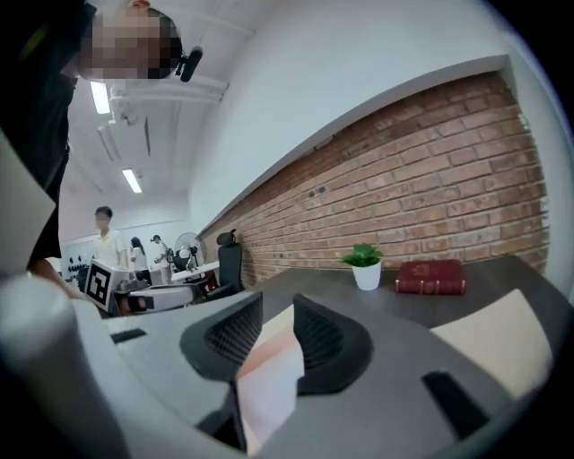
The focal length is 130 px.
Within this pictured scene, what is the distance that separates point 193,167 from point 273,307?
3.340m

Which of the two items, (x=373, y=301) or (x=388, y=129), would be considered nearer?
(x=373, y=301)

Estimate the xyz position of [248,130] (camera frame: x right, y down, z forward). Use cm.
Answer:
(-23.9, -75.3, 88.6)

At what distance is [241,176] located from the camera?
104.8cm

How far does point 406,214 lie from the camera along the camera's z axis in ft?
1.408

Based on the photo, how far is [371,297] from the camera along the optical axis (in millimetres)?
376

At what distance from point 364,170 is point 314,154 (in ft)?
0.977

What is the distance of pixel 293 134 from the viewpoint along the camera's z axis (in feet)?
2.002

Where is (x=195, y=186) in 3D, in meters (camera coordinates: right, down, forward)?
(-1.858, -0.934, 2.616)

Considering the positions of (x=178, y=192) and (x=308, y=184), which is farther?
(x=178, y=192)

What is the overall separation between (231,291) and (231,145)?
1.375m

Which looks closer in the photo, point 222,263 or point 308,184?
point 308,184

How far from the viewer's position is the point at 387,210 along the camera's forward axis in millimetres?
484

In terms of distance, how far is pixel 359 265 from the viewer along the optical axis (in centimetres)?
43.9

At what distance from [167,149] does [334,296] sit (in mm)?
3499

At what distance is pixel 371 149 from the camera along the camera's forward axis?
1.569 feet

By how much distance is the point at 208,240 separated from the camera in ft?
9.567

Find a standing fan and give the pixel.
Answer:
(186, 247)
